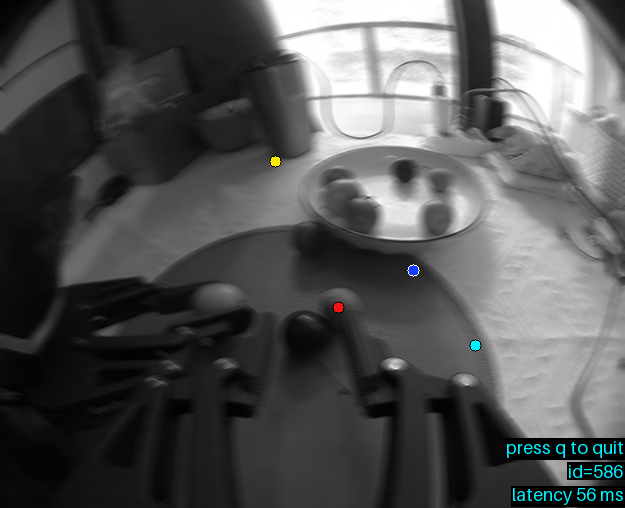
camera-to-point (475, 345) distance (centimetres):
11.8
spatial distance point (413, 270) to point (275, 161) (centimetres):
27.3
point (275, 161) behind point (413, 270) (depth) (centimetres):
18.2
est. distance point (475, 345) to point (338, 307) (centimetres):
9.4
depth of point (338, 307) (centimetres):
13.8
